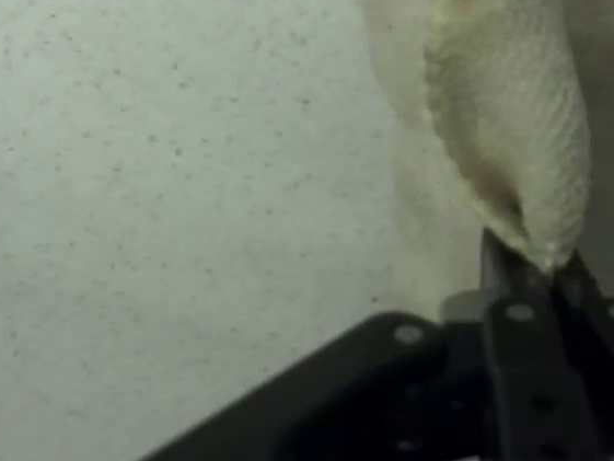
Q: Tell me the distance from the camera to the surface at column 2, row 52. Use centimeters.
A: 26.7 centimetres
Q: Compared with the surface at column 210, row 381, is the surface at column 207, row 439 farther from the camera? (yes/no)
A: no
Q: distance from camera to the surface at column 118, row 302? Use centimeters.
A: 30.4 centimetres
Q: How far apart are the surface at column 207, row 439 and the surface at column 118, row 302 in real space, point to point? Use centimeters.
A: 21.0 centimetres
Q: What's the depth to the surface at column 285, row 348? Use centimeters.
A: 29.1 centimetres
